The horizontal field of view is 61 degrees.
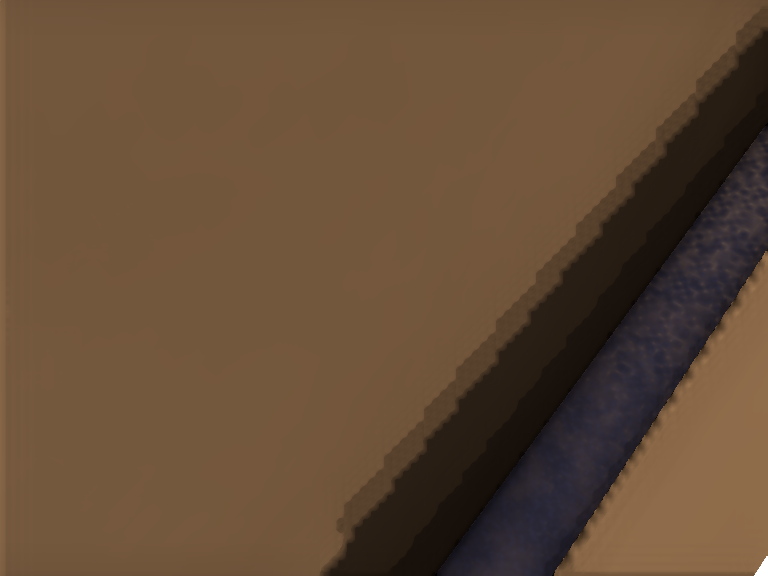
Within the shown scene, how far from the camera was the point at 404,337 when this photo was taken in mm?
218

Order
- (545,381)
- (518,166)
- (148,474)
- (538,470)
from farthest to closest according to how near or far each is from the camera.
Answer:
1. (538,470)
2. (545,381)
3. (518,166)
4. (148,474)

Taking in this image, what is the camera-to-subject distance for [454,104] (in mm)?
162

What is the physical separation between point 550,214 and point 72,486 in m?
0.21

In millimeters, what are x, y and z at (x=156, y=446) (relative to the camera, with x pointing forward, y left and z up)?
(137, 48, -33)

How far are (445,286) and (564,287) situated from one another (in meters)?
0.18

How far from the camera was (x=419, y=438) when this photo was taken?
0.30 meters

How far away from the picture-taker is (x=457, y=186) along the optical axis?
18.9 centimetres

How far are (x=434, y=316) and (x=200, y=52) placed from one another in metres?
0.15

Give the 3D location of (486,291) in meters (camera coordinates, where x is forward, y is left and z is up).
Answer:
(0.264, -0.041, -0.001)

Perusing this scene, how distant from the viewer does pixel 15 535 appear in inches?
4.61

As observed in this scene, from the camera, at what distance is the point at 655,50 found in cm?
27.4

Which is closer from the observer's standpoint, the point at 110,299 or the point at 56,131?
the point at 56,131

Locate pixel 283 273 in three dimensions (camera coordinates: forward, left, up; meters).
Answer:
(0.141, 0.022, 0.003)

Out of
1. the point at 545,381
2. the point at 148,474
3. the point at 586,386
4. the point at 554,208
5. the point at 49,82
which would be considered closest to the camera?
the point at 49,82

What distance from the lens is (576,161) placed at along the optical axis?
0.27m

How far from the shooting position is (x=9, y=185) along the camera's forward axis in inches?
3.23

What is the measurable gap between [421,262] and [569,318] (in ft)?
0.90

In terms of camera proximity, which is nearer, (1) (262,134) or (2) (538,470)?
(1) (262,134)

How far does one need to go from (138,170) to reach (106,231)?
10 mm

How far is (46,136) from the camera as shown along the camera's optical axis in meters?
0.08

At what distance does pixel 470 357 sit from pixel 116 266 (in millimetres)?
213

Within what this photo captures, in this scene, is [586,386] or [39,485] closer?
[39,485]
